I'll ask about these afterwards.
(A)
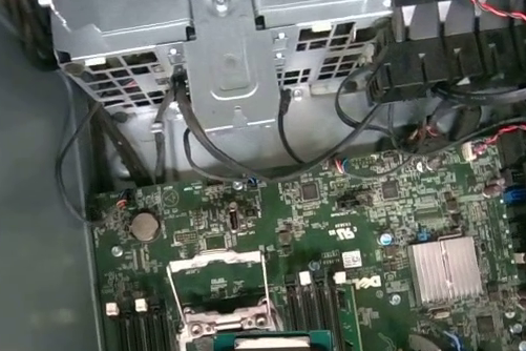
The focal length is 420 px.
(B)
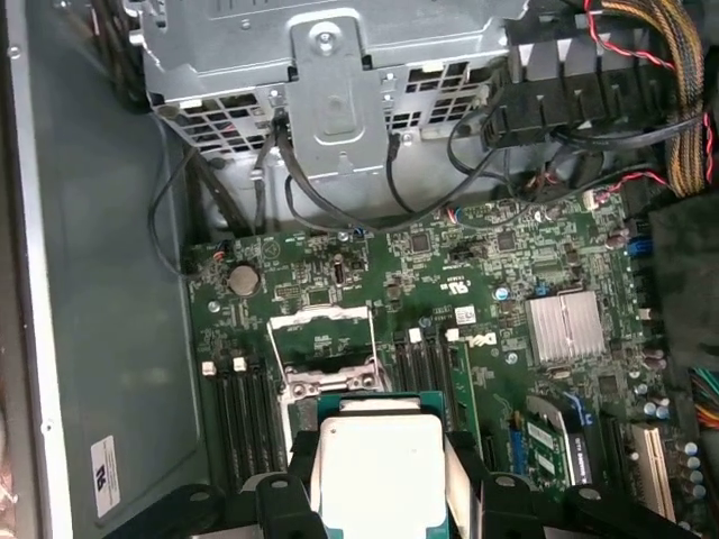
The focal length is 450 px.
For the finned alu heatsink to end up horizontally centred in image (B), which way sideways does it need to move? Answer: left
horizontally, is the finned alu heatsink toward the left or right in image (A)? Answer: right
